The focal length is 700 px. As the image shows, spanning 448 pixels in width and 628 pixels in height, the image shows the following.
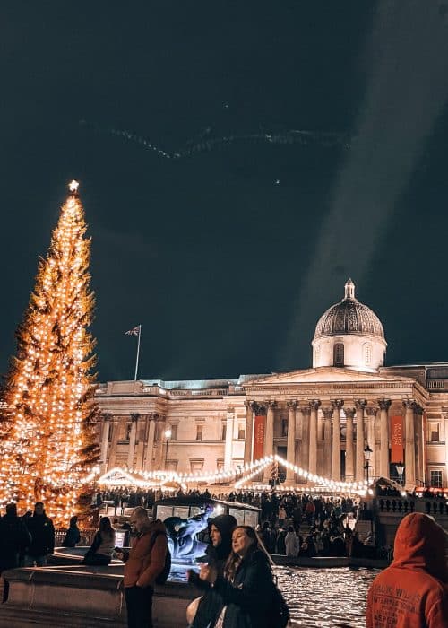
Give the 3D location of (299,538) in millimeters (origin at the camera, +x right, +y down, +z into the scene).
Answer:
(2935, 8702, 27078)

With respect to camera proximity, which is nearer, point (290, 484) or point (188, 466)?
point (290, 484)

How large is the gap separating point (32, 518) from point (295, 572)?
8.60 meters

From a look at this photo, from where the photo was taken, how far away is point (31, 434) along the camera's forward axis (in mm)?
22250

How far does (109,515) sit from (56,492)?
15465 millimetres

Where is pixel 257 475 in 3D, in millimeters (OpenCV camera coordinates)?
(2992, 14400, 62188)

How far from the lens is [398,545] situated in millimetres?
4289

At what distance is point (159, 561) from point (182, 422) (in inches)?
2686

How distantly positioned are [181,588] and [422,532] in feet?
19.8

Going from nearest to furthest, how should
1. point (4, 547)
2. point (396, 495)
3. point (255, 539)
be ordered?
point (255, 539) < point (4, 547) < point (396, 495)

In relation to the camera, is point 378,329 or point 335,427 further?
point 378,329

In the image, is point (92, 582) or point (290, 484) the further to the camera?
point (290, 484)

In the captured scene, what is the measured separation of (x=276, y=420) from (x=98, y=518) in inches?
1653

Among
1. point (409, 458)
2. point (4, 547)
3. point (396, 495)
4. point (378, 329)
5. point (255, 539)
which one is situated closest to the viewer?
point (255, 539)

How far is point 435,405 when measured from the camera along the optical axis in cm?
6531

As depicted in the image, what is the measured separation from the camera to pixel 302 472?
57.2m

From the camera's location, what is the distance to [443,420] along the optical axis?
65.1m

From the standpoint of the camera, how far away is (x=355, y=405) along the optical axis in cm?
6169

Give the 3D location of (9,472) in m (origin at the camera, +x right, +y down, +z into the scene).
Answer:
(-6.78, 5.00, 22.06)

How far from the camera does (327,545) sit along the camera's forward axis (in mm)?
24422

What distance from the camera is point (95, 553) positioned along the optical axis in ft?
43.2

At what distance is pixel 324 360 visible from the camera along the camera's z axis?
70625 millimetres

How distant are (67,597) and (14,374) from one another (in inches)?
538
